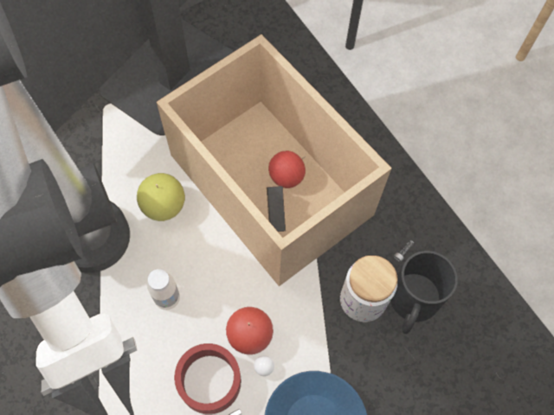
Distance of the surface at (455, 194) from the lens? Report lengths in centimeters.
186.0

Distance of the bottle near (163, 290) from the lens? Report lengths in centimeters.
98.7

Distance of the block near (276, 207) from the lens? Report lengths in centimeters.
108.8

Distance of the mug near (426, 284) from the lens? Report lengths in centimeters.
108.1

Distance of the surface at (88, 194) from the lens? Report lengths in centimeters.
92.3

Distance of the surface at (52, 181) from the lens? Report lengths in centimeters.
59.2

